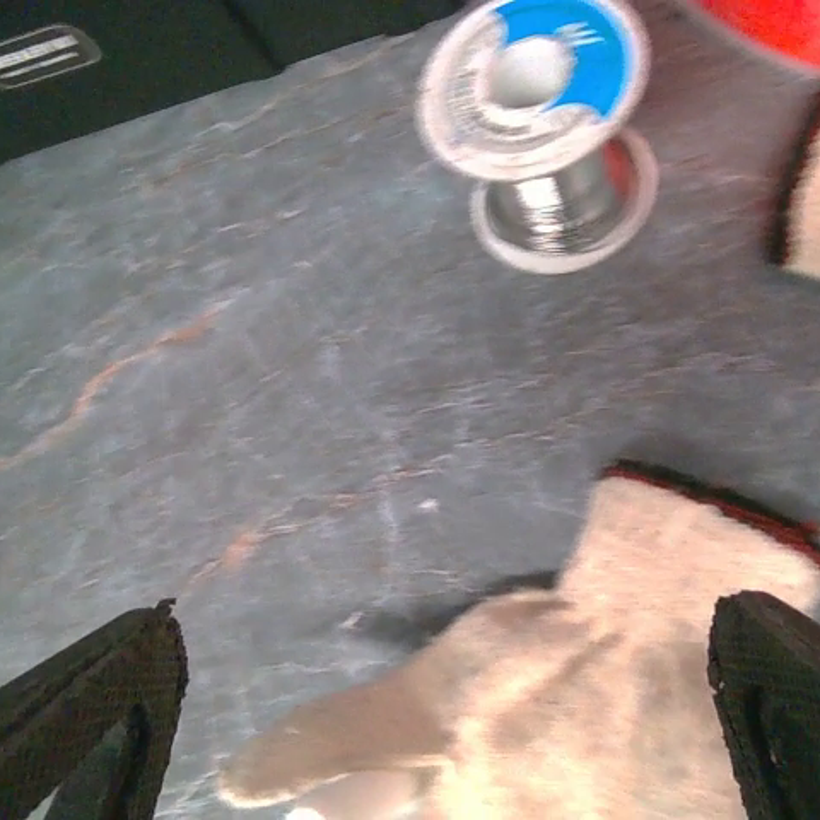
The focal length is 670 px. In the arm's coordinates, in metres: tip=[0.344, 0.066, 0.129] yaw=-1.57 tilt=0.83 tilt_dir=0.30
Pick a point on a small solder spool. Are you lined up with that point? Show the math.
Small solder spool: at (532, 86)
Where the gripper would land if lowered straight down: (549, 628)
Offset right in the picture ≈ 0.013 m (measured parallel to the ground, though from here the point appears left of the landing spot)
Offset up in the picture ≈ 0.145 m
Picture right, in the arm's axes = (cos(yaw), sin(yaw)) = (cos(-1.57), sin(-1.57)) = (0.001, -1.000)
Picture up, in the arm's axes = (-sin(yaw), cos(yaw)) = (1.000, 0.001)
Move = offset right × picture right + offset up × picture up = 0.013 × (0.001, -1.000) + 0.145 × (1.000, 0.001) = (0.145, -0.013) m
Goal = tip + move = (0.344, 0.066) + (0.145, -0.013) = (0.489, 0.053) m
Length of the move = √(0.145² + (-0.013)²) = 0.146 m
Lined up (within 0.02 m)? 0.146 ≥ 0.02, so no
